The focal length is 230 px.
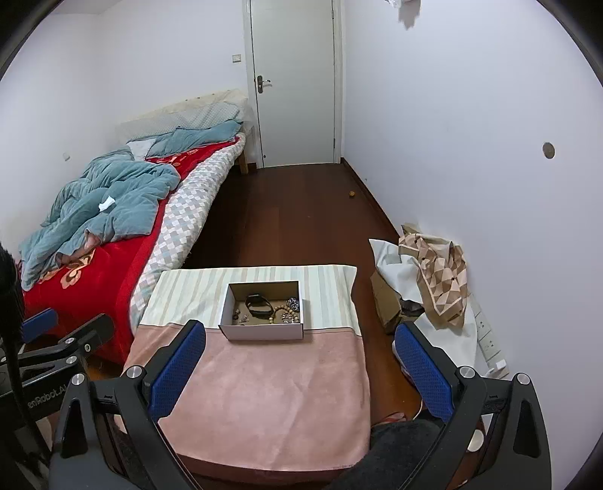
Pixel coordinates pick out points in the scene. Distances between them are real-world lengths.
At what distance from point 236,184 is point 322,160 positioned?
1.002 m

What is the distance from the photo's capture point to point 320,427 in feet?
1.166

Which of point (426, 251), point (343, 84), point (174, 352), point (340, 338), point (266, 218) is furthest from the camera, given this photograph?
point (343, 84)

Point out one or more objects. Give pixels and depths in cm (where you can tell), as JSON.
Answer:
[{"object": "cloth-covered table", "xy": [264, 392], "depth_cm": 41.5}, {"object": "wooden bead bracelet", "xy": [281, 315]}, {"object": "small white cardboard box", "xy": [262, 332], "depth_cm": 48.1}, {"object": "black band", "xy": [259, 305]}, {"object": "wall socket strip", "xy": [486, 339], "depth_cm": 59.9}]

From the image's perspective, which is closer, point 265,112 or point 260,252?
point 260,252

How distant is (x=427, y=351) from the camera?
0.082 m

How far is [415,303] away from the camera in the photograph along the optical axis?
2.756 ft

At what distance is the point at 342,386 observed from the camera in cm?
42.0

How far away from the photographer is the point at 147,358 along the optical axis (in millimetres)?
444

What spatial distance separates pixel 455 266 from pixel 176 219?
1.161 metres

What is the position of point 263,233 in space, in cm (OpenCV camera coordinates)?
(-24.1, -15.1, 154.0)

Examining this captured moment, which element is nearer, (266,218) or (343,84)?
(266,218)

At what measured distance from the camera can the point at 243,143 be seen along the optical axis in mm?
1822

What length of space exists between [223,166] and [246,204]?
0.485 meters

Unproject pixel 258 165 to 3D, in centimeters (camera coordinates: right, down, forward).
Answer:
(-45.6, -100.9, 242.5)

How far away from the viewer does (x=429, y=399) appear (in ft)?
0.234

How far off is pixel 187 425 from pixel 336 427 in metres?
0.302

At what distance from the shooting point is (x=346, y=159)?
232.3cm
